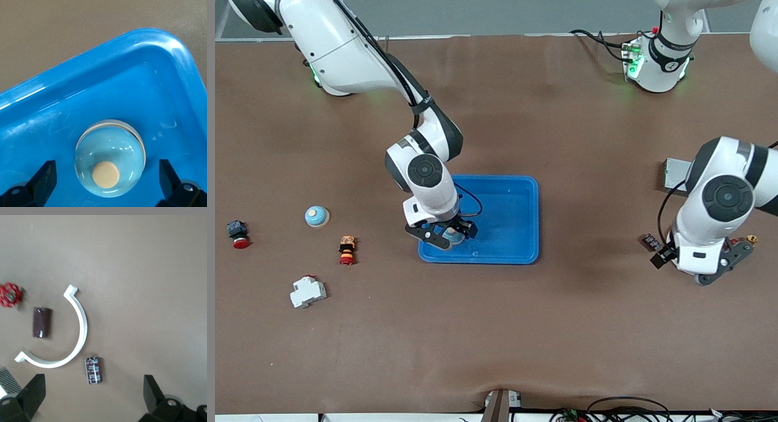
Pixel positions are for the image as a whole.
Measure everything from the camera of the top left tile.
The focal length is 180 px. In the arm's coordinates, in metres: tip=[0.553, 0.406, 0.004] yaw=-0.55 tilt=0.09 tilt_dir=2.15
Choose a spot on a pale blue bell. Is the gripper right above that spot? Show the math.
Pale blue bell: pixel (109, 158)
Going straight down, the gripper lands at: (107, 162)
Gap right in the image ≈ 0.006 m
Gap up in the image ≈ 0.018 m
Image right, in the arm's axes = (cos(yaw), sin(yaw)) = (cos(-0.55), sin(-0.55)) = (0.853, -0.523)
Image up, in the arm's axes = (-sin(yaw), cos(yaw)) = (0.523, 0.853)
Move = gap right · image right + gap up · image up = 0.006 · (0.853, -0.523) + 0.018 · (0.523, 0.853) = (0.015, 0.012) m
Target = tip + move = (0.553, 0.406) + (0.015, 0.012) = (0.568, 0.418) m
Length of the move = √(0.015² + 0.012²) = 0.019 m
Lined up (within 0.02 m)? 0.019 < 0.02, so yes
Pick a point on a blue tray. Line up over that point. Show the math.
Blue tray: pixel (32, 112)
Going straight down, the gripper lands at: (107, 162)
Gap right in the image ≈ -0.071 m
Gap up in the image ≈ 0.048 m
Image right, in the arm's axes = (cos(yaw), sin(yaw)) = (cos(-0.55), sin(-0.55)) = (0.853, -0.523)
Image up, in the arm's axes = (-sin(yaw), cos(yaw)) = (0.523, 0.853)
Move = gap right · image right + gap up · image up = -0.071 · (0.853, -0.523) + 0.048 · (0.523, 0.853) = (-0.035, 0.078) m
Target = tip + move = (0.553, 0.406) + (-0.035, 0.078) = (0.518, 0.484) m
Length of the move = √((-0.035)² + 0.078²) = 0.085 m
Lined up before the move (within 0.02 m)? 0.085 ≥ 0.02, so no
